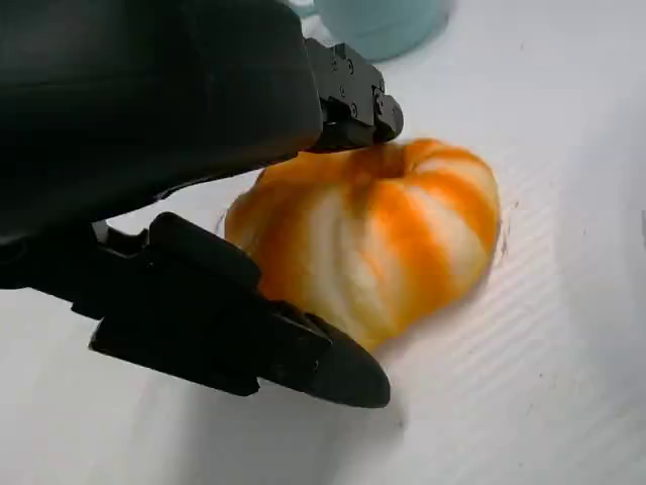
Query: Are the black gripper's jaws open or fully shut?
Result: The gripper's jaws are open.
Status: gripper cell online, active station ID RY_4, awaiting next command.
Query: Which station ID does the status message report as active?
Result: RY_4
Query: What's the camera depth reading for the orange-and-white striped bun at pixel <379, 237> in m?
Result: approx. 0.130 meters
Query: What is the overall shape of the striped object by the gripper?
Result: Rounded, like a bun
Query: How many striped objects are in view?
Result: There is one striped object.
